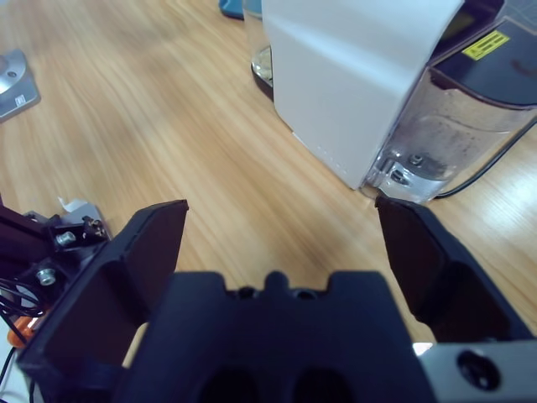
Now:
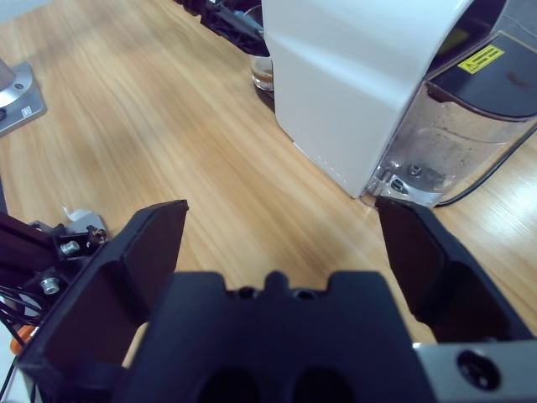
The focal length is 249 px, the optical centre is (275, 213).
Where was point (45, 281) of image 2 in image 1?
[42, 272]
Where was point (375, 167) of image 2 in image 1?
[375, 158]
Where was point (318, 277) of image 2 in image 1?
[317, 270]
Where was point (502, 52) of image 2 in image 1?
[507, 38]
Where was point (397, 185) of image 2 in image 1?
[397, 176]
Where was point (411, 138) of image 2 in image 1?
[413, 126]
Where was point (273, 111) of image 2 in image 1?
[271, 100]
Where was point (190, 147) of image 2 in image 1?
[187, 136]
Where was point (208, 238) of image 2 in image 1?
[206, 229]
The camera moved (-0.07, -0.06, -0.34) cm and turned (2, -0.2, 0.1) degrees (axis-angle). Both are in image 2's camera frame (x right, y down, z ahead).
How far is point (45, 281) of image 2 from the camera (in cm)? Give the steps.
In image 1: (42, 272)
Lens distortion: small
With the camera's turn undone = (42, 272) rotated by (-2, 0.2, -0.1) degrees = (42, 281)
Shift in x = 42 - 45 = -3 px, too small to triangulate
Estimated depth ≈ 23.8 cm
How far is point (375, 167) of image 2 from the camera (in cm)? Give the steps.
In image 1: (375, 158)
Lens distortion: small
With the camera's turn undone = (375, 158) rotated by (-2, 0.2, -0.1) degrees = (375, 167)
Shift in x = 375 - 375 = 0 px, too small to triangulate
Estimated depth ≈ 25.6 cm
